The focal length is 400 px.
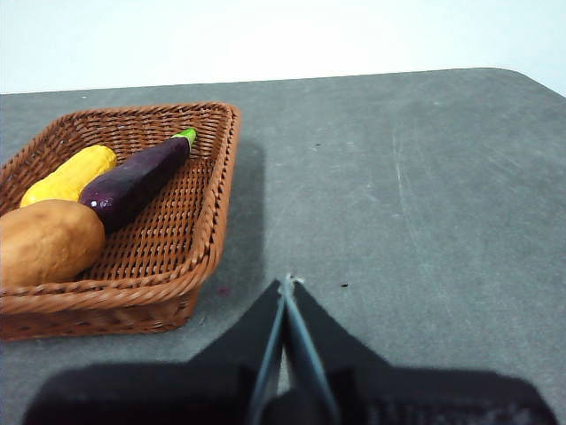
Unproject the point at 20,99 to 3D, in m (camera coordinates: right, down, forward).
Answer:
(-0.447, -0.193, 0.691)

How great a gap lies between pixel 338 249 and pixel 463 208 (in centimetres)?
12.9

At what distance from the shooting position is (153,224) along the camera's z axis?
349mm

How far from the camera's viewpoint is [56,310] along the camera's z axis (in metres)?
0.21

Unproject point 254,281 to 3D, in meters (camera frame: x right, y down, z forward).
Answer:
(-0.022, 0.052, 0.302)

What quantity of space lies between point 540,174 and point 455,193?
10.0 centimetres

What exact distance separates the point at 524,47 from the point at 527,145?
325 mm

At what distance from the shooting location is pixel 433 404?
0.05 m

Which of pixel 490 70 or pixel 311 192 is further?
pixel 490 70

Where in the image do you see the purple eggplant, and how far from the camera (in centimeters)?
[136,181], 33.8 centimeters

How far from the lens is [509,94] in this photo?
591mm

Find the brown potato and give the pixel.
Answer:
[48, 242]

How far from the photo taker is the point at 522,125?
1.640 feet

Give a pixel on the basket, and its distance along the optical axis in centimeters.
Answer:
[213, 230], 25.4 centimeters

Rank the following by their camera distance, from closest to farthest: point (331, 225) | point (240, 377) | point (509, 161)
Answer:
point (240, 377), point (331, 225), point (509, 161)

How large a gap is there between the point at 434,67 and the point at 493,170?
0.35 meters

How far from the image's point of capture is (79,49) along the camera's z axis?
2.205 feet

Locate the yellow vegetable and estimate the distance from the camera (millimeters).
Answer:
(71, 175), 339 millimeters

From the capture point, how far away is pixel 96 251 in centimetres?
28.4

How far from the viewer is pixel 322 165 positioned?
0.45m

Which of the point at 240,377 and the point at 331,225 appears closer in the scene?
the point at 240,377
